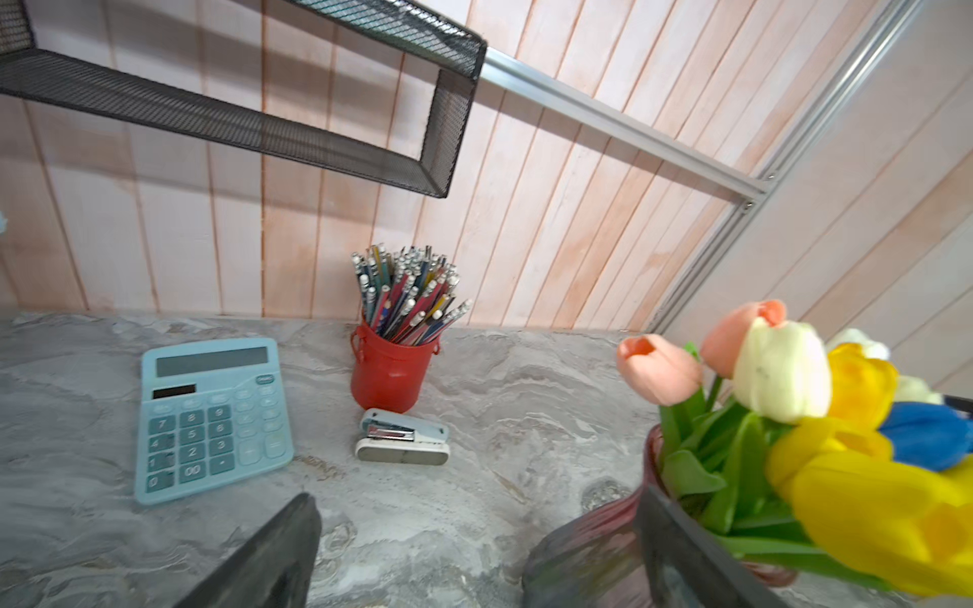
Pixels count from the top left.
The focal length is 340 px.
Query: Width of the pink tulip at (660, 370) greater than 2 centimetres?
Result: yep
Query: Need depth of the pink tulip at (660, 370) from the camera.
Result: 17.7 centimetres
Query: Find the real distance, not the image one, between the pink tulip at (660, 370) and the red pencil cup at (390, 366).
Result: 28.2 centimetres
